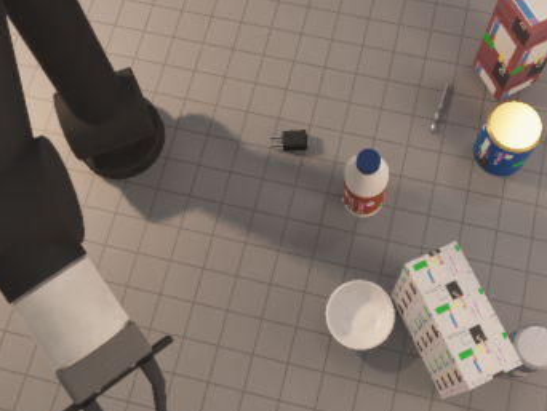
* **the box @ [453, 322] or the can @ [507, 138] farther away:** can
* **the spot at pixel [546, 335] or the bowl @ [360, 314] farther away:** bowl @ [360, 314]
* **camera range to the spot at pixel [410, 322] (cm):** 102.5
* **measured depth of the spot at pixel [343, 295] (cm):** 107.5
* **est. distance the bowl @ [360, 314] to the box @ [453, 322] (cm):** 23.0
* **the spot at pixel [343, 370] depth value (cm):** 106.3
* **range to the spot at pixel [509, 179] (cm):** 111.8
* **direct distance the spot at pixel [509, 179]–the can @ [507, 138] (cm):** 11.5
